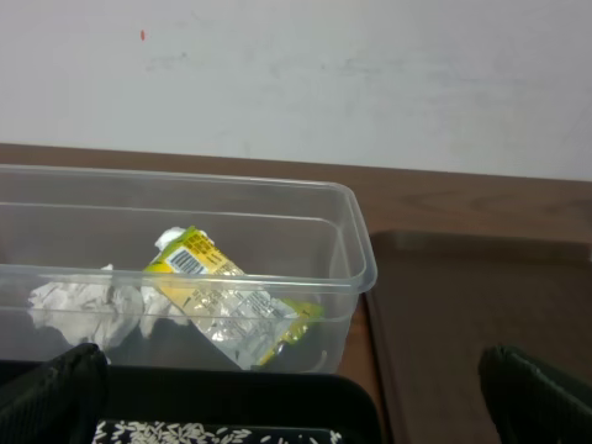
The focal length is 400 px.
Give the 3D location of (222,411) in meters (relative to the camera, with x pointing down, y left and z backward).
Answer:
(0.117, 0.045, -0.247)

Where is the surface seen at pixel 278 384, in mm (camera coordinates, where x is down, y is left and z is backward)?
(97, 11, -239)

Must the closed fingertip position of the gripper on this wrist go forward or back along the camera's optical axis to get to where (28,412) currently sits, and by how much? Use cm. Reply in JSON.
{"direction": "back", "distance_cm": 2.7}

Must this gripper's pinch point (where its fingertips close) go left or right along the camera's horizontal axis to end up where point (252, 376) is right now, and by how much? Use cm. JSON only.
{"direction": "left", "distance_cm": 2.4}

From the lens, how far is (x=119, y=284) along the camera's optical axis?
0.738 feet

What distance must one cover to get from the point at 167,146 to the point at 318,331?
0.451 m

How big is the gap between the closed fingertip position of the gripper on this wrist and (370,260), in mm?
159

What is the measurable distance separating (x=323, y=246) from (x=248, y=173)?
10.19 inches

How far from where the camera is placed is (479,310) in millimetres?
360

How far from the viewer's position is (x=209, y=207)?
0.342 meters

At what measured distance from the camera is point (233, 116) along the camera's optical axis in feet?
1.927

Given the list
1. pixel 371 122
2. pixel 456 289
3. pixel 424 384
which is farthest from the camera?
pixel 371 122

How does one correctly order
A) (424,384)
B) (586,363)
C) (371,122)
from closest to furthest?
(424,384) < (586,363) < (371,122)

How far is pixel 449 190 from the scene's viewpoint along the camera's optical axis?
0.572 meters

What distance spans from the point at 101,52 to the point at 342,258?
46.1 cm

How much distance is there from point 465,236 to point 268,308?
29.4cm

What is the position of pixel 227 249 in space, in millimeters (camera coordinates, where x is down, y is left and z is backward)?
(25, 62, -361)

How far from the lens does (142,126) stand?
595 mm

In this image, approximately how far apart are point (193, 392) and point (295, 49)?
45.4 centimetres

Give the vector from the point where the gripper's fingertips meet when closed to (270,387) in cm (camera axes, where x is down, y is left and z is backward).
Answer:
(6.6, 1.4, -14.5)

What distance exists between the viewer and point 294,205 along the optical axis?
342mm

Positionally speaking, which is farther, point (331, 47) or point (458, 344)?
point (331, 47)

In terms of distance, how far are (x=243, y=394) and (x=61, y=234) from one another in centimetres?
23.0

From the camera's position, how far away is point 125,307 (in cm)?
23.5

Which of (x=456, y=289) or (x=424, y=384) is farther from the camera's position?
(x=456, y=289)

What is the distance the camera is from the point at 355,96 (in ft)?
1.875

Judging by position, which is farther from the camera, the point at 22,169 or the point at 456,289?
the point at 456,289
